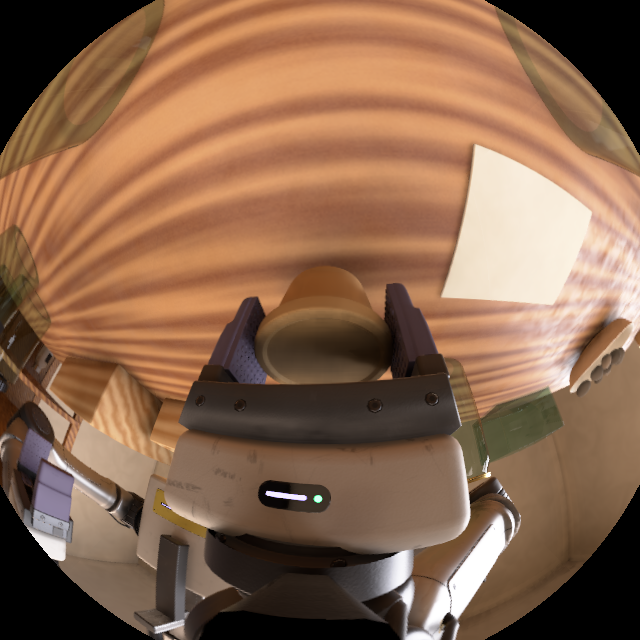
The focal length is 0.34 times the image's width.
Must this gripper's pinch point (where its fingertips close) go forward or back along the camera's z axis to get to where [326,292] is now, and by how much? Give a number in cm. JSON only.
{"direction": "back", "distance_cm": 2.8}

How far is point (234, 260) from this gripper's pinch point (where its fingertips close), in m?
0.098

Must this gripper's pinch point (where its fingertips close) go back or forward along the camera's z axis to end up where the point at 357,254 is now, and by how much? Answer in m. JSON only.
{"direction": "forward", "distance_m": 0.032}

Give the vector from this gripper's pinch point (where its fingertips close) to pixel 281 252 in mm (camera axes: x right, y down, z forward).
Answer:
(-33, -50, 34)

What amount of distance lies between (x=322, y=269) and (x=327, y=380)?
0.067m

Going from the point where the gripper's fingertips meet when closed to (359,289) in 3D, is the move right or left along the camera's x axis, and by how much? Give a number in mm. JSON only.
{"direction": "right", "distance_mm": 20}

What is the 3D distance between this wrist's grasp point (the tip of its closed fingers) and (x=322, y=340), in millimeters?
32

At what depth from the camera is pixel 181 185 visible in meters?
0.122

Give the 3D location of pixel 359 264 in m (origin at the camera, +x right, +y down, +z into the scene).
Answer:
(0.032, -0.045, 0.169)

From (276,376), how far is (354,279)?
0.075 m

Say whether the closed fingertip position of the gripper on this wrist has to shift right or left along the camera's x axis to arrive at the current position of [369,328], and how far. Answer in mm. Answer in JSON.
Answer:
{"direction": "right", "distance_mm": 19}

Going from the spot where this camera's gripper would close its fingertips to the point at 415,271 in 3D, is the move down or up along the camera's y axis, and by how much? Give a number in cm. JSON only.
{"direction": "up", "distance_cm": 3.8}

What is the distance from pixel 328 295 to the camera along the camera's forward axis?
0.331ft

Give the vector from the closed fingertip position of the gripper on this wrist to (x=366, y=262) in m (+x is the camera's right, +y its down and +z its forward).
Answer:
(0.035, -0.043, 0.036)

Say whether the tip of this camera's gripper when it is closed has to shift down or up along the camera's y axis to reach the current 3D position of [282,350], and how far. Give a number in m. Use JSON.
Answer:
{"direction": "down", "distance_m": 0.019}

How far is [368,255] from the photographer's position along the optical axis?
0.535 ft

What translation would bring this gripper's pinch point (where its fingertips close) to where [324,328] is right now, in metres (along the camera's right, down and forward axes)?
(-0.001, 0.007, -0.035)

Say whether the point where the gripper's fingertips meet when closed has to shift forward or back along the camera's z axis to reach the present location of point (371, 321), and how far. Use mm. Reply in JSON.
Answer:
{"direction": "back", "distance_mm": 41}

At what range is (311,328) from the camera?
97 mm

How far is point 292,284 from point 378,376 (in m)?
0.075
